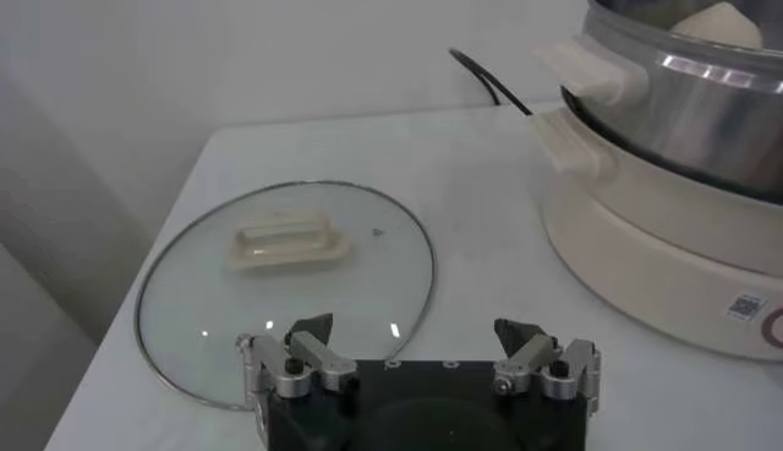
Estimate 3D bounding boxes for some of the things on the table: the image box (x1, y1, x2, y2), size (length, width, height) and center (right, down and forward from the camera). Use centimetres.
glass pot lid: [135, 181, 436, 409]; [28.1, 25.2, 6.0]; [-10.2, 2.2, 38.8] cm

